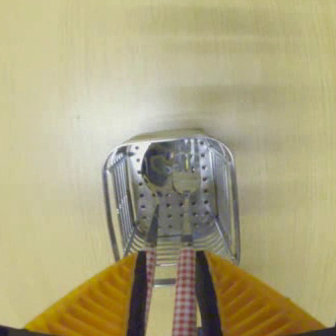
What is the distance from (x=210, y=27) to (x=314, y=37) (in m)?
0.103

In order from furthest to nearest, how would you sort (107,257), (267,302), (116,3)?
(107,257)
(116,3)
(267,302)

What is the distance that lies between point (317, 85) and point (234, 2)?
120mm

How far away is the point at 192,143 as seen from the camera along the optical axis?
274mm

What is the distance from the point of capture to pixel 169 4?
26.4cm

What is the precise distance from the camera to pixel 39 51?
0.272 meters

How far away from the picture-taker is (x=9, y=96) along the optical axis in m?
0.279

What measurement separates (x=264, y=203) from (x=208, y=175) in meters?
0.062

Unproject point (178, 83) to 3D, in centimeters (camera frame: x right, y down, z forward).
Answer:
(1.0, -8.3, 27.5)

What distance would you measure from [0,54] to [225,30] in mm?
220

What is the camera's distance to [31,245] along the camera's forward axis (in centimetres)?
30.1

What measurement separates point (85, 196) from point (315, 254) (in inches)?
9.12

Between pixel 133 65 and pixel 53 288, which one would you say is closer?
pixel 133 65

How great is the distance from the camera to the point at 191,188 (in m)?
0.280

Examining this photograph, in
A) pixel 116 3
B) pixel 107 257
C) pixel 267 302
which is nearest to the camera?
pixel 267 302

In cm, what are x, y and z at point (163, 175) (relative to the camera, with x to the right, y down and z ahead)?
(-0.3, 0.8, 27.8)

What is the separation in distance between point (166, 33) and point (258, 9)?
9.2 cm

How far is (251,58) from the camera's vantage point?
0.889ft

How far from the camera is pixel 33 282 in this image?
1.008 ft

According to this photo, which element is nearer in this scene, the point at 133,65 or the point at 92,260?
the point at 133,65

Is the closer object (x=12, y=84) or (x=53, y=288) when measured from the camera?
(x=12, y=84)

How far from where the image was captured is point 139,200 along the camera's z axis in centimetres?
28.1

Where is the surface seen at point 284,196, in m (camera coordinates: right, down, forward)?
(0.106, 0.033, 0.288)
